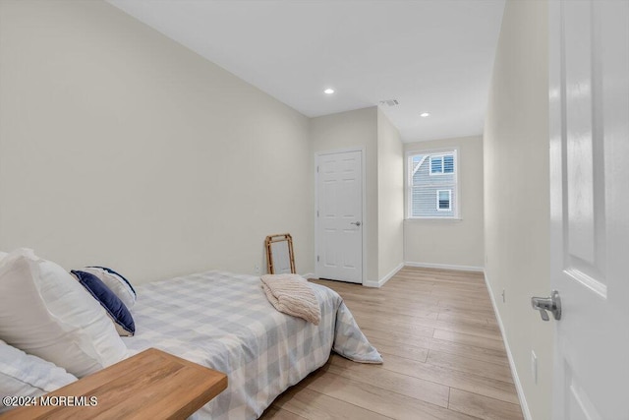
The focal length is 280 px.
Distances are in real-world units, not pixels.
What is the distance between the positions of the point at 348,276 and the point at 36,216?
367 centimetres

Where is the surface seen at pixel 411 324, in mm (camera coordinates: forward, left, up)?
(2844, -982, -1157)

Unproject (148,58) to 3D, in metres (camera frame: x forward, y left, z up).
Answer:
(2.42, 1.43, 1.31)

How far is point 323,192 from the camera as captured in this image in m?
4.67

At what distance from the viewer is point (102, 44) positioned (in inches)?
82.8

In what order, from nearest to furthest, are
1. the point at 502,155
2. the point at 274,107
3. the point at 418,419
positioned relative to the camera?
the point at 418,419
the point at 502,155
the point at 274,107

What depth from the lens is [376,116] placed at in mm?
4207

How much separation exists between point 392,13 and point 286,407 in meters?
2.91

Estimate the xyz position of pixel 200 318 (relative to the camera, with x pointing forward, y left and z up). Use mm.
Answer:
(1640, 664, -633)

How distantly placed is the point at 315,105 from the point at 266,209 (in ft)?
5.74

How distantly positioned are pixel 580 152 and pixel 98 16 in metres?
2.94

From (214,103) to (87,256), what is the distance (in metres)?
1.86

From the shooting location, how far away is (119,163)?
2199mm

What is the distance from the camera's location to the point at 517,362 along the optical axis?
181cm

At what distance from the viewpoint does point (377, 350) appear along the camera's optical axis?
2.31 m

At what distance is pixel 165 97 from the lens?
254cm

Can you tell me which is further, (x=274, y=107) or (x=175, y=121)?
(x=274, y=107)

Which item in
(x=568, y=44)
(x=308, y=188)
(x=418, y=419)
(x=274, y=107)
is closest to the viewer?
(x=568, y=44)

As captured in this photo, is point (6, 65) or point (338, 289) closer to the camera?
point (6, 65)

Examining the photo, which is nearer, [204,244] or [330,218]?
[204,244]

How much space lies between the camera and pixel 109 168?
2.14m

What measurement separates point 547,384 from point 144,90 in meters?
3.19

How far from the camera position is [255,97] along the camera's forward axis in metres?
3.58
